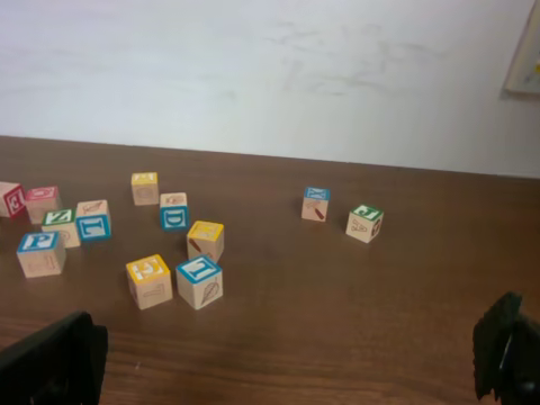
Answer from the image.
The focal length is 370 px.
Out of the surface at 101,19 and the surface at 327,288, closest to the camera is the surface at 327,288.
Depth comparison of the surface at 341,280 and the surface at 389,192: the farther is the surface at 389,192.
The estimated depth of the surface at 370,224 from the camera is 0.419 m.
From the lens, the surface at 155,51 is about 0.559 m away.
The 3D distance between the surface at 389,192 and the surface at 370,224 comes to 0.146 m.
The surface at 101,19 and the surface at 327,288 sit about 0.504 m from each other.
